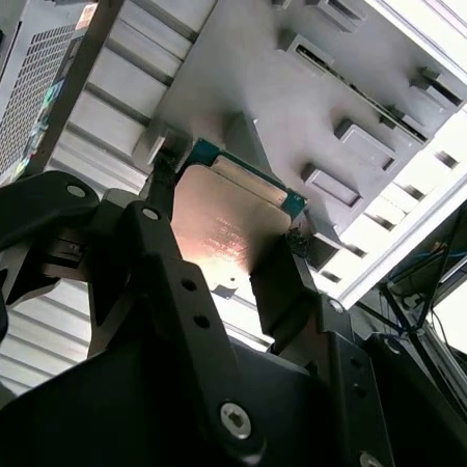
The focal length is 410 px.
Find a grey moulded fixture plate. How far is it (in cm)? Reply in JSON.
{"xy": [341, 95], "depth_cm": 34.2}
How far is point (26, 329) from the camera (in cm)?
50.0
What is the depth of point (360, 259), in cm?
44.0
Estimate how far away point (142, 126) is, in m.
0.37
